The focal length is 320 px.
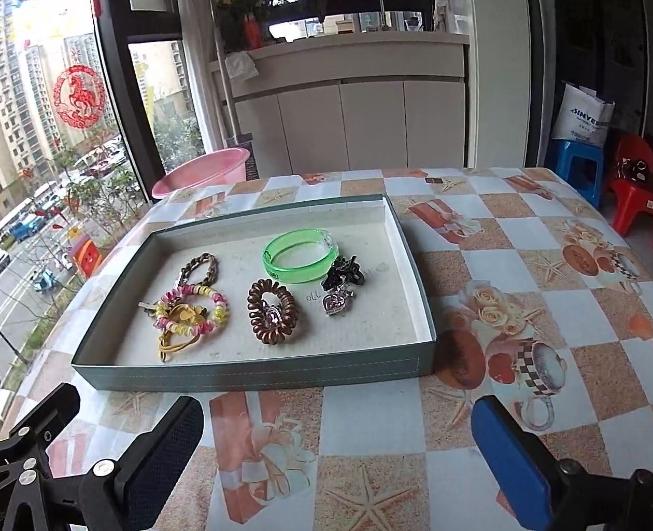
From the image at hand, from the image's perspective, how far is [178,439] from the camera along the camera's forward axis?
8.3 centimetres

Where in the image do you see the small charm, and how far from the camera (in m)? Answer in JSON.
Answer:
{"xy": [337, 303], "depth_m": 0.252}

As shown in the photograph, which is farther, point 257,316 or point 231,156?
point 231,156

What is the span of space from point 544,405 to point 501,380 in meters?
0.036

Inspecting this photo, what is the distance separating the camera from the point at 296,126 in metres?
1.437

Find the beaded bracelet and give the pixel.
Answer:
[197,310]

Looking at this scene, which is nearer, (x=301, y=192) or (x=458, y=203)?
(x=458, y=203)

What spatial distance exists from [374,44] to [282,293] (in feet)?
4.468

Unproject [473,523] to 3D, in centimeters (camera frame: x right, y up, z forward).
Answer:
(7.8, -13.3, 11.3)

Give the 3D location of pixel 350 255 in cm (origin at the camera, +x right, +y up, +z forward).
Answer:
(2.3, 0.9, 31.1)

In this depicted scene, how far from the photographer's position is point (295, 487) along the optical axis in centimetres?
14.8

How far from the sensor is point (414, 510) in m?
0.127

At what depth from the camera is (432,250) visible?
1.012 feet

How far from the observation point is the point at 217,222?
1.177ft

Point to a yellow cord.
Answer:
[179, 346]

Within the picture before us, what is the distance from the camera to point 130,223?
1.068 meters

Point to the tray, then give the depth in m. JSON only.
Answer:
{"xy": [261, 372], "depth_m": 0.189}

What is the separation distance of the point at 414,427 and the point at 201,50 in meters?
1.649

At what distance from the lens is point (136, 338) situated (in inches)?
10.22

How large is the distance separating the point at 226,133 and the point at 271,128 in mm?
233

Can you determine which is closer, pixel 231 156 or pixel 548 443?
pixel 548 443
